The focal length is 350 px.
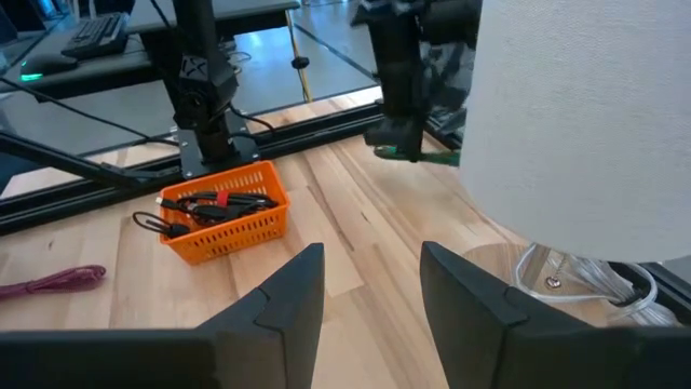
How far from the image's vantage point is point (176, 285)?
0.410 metres

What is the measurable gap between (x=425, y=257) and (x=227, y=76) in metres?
0.487

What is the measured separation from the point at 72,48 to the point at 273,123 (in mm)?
676

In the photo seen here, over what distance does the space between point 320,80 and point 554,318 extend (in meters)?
3.283

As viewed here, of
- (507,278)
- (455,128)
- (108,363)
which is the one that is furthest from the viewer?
(455,128)

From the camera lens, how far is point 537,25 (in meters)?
0.160

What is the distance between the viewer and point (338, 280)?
401 mm

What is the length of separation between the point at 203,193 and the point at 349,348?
27.5 cm

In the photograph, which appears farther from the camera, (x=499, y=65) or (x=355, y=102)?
(x=355, y=102)

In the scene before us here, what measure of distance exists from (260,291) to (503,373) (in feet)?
0.158

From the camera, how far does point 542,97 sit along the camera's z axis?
170 mm

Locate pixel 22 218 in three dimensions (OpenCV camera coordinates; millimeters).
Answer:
(-468, 32, 506)

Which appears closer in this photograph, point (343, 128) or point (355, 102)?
point (343, 128)

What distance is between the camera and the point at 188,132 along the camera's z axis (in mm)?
649

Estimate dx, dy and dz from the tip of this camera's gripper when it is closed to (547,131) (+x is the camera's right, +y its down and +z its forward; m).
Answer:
(0.092, -0.051, 0.064)

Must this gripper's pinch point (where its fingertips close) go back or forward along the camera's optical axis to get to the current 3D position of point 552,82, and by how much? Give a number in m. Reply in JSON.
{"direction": "forward", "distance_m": 0.054}

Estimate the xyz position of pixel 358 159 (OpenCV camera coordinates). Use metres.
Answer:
(0.028, -0.063, 0.594)

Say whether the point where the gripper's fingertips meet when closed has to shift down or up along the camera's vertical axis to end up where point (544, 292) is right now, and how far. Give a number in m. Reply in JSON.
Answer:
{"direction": "down", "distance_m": 0.069}

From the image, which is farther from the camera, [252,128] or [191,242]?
[252,128]

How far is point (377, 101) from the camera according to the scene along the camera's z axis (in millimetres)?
717

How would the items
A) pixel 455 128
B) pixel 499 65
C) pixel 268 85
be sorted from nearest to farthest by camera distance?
pixel 499 65
pixel 455 128
pixel 268 85

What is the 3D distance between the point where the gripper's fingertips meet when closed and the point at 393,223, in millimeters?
364

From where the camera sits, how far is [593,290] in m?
0.325

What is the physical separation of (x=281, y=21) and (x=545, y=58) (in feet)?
3.390

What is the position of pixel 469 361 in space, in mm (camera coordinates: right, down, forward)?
(27, 35, 75)

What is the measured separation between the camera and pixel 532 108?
0.577ft

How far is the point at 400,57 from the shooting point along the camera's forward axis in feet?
1.381
